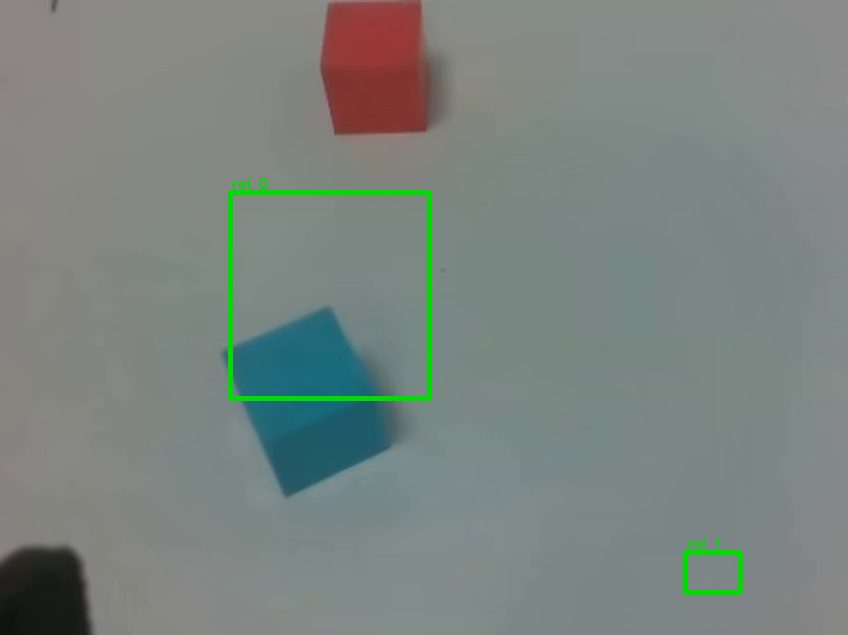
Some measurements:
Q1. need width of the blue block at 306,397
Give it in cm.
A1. 4.2 centimeters, roughly.

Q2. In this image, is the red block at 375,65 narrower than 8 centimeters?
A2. yes

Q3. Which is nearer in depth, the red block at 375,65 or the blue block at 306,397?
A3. Closer: the blue block

